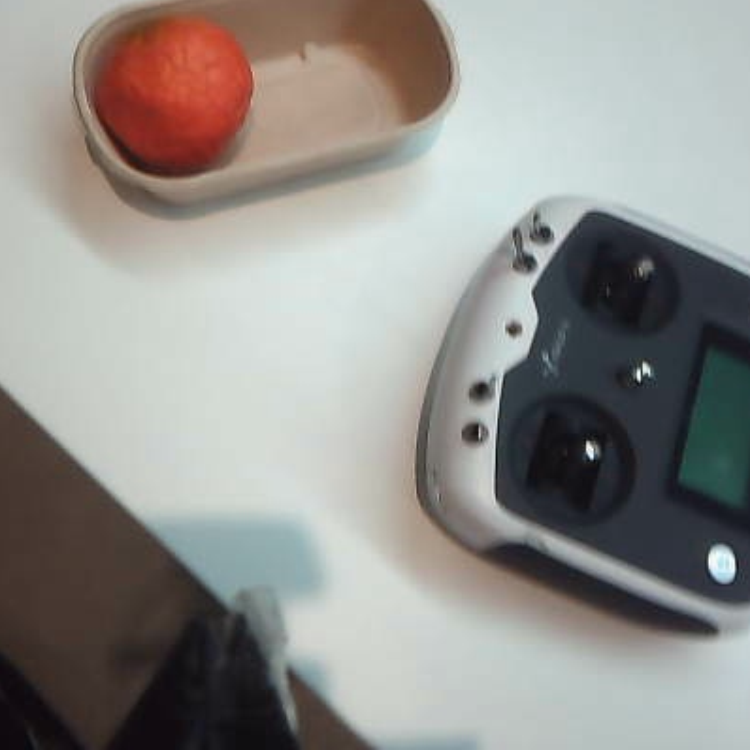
**Question:** Name the smaller of the two real objects: the beige paper lunchbox @ x=347, y=48 or the orange @ x=176, y=81.
**Answer:** the orange

**Question:** right or left: where does the beige paper lunchbox @ x=347, y=48 have to go to get to the orange @ x=176, y=81?
**Answer:** left

